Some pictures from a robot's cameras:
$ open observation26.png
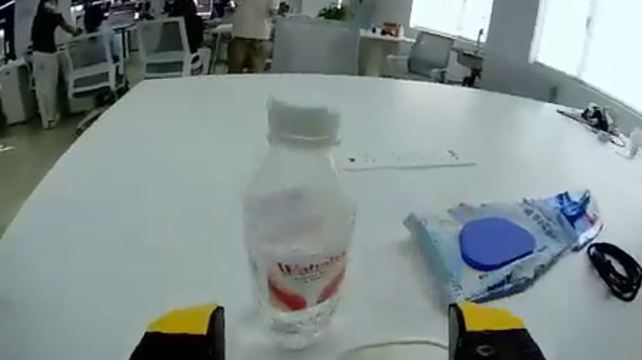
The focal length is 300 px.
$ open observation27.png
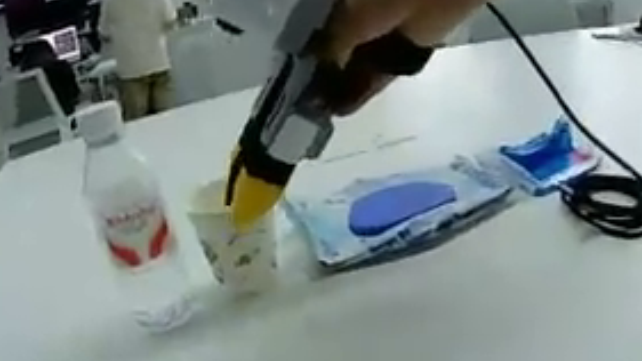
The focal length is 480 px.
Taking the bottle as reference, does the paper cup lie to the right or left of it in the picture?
Right
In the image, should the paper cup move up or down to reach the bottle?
Up
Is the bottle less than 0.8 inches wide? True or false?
False
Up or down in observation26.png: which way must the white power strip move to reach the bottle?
Down
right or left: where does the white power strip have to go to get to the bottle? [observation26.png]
Left
